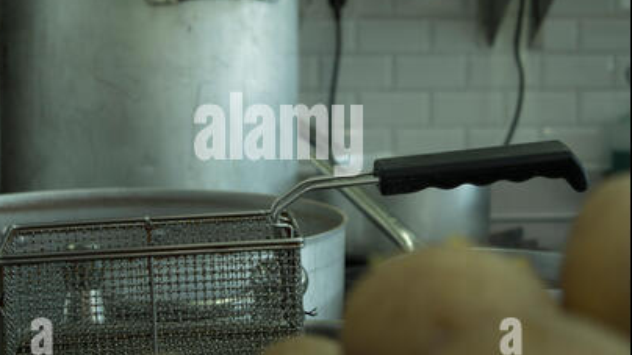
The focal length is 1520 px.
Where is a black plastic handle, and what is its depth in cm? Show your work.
Location: (481, 168)
Endpoints: (374, 174), (578, 161)
Size in the image = sqrt((578 - 374)**2 + (174 - 161)**2) = 204 px
True size ~ 15.0 cm
Depth = focal length * true size / size in the image = 1520 * 15.0 / 204 = 111.8 cm
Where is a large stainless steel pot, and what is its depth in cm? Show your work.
Location: (140, 64)
Endpoints: (2, 96), (296, 30)
Size in the image = sqrt((296 - 2)**2 + (96 - 30)**2) = 301 px
True size ~ 44.1 cm
Depth = focal length * true size / size in the image = 1520 * 44.1 / 301 = 222.7 cm
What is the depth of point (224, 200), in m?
1.709
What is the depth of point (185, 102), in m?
2.221
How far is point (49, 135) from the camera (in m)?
2.213
